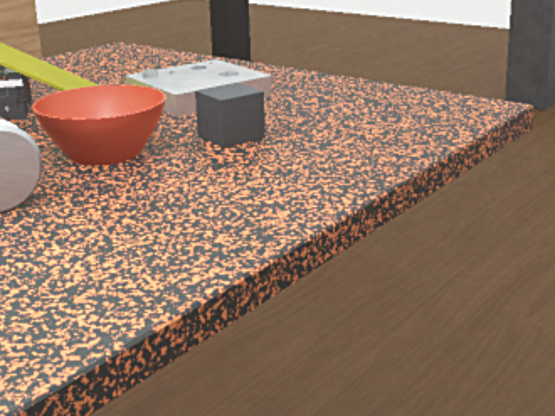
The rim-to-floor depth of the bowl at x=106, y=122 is 1.9 inches.
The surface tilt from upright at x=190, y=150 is 90 deg.
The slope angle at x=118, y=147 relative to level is 56 deg.
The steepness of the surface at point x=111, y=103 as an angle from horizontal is 65 deg.
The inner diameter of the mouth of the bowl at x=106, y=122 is 4.7 inches.
